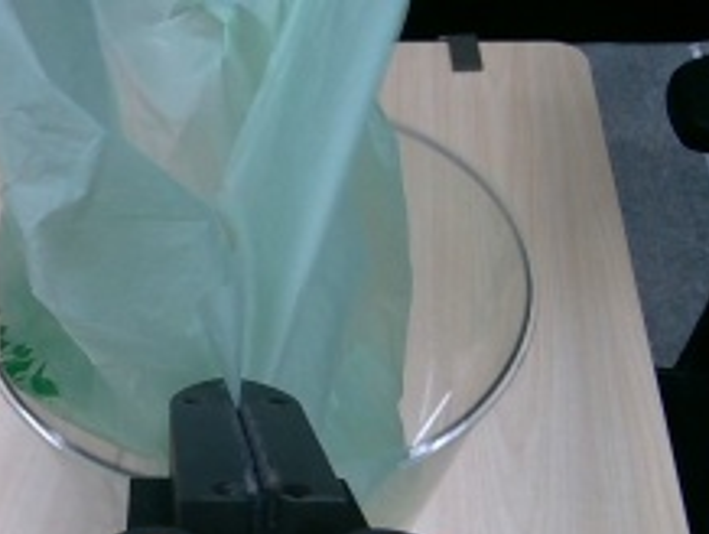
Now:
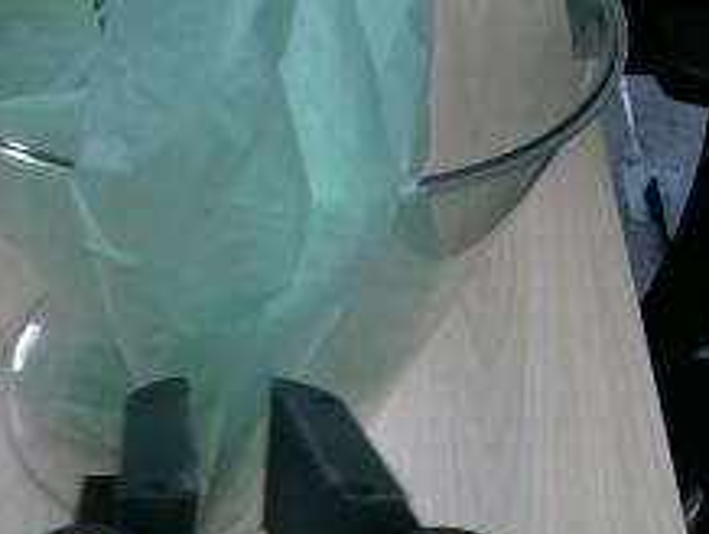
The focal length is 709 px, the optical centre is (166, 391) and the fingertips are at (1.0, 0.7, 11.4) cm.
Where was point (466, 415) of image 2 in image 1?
[499, 502]
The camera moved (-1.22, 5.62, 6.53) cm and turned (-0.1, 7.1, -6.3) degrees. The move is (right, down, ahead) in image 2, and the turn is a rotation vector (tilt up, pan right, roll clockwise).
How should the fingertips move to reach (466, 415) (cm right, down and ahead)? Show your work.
In image 1: (499, 502)
Lens distortion: small
With the camera's turn undone = (499, 502) rotated by (0.1, -7.1, 6.3) degrees = (384, 525)
Parallax in y = 525 - 415 = 110 px
Pixels from centre = 525 - 391 = 134 px
Depth = (focal length × move down - pixels from centre × move ahead) / parallax = (709 × 5.62 - 134 × 6.53) / 110 = (3984.58 - 875.02) / 110 = 3109.56 / 110 = 28.3 cm
Right of the camera = (x - centre x) × depth / focal length = (466 - 166) × 28.3 / 709 = 12.0 cm
Down from the camera = (y - centre y) × depth / focal length = (415 - 391) × 28.3 / 709 = 1.0 cm
Offset = (right, down, depth) - fingertips = (12.0, 1.0, 28.3) - (1.0, 0.7, 11.4) = (11.0, 0.3, 16.9) cm
Between the fingers? no
